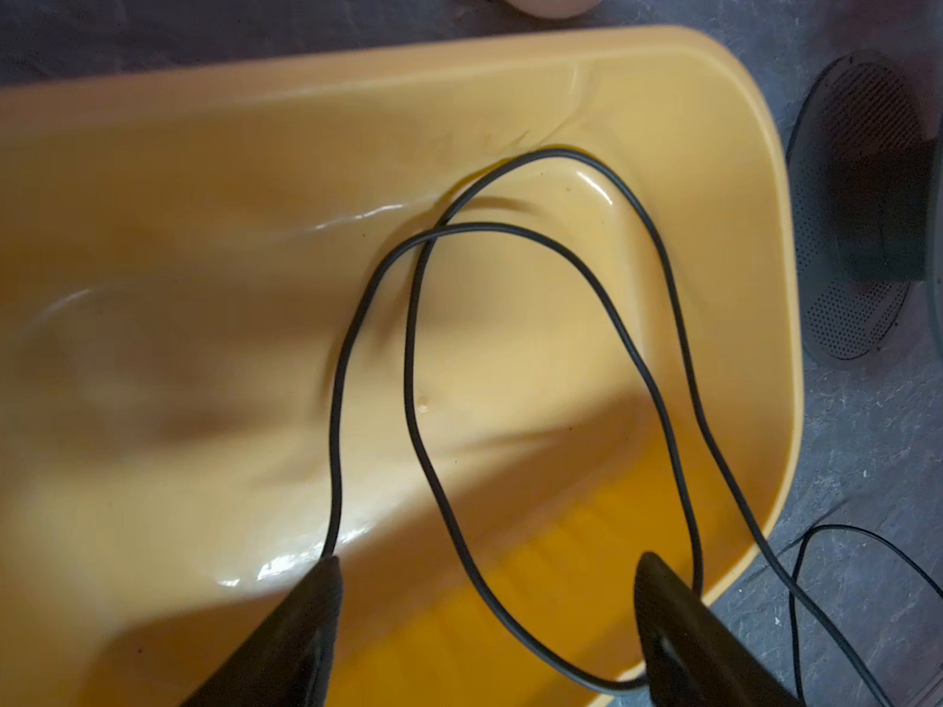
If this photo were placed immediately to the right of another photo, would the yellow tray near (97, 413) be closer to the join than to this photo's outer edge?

yes

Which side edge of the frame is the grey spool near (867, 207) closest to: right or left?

right

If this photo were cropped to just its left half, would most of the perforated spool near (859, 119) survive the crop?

no

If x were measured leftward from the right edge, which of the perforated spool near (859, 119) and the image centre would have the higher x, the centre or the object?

the centre

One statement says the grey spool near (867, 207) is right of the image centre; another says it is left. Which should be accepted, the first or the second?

the first

